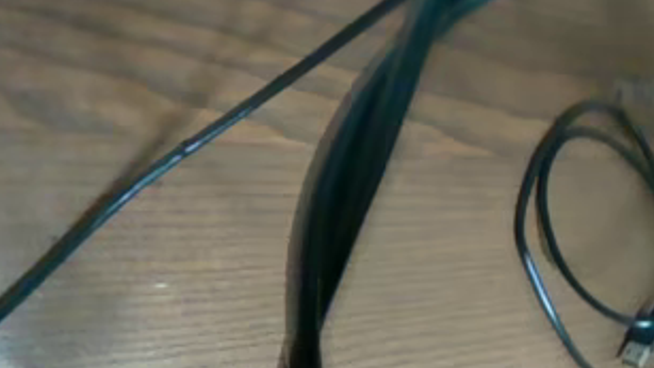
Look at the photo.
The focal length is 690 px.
Relative to pixel [45, 364], pixel [569, 247] is further back by 12.9 centimetres.
From the camera's viewpoint, the closer of pixel [529, 313] and pixel [363, 279] is pixel [363, 279].
The distance from the camera to pixel [488, 35] is 33.7 centimetres.
